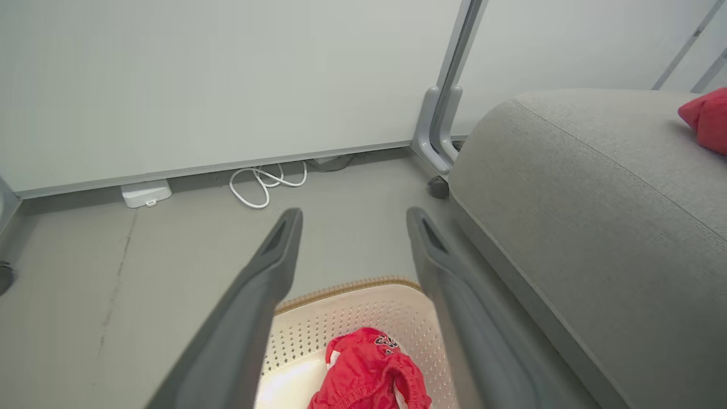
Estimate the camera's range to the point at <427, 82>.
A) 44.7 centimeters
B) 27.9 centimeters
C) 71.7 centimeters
C) 71.7 centimeters

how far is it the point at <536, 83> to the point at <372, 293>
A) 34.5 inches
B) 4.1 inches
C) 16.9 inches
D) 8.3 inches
A) 34.5 inches

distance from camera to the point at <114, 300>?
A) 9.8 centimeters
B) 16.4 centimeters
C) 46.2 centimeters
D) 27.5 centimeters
C) 46.2 centimeters

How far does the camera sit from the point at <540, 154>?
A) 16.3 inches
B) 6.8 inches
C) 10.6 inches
A) 16.3 inches

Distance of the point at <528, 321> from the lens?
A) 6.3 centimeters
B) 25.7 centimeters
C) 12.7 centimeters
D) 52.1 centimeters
D) 52.1 centimeters

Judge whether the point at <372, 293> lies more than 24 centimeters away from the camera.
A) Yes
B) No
A) Yes

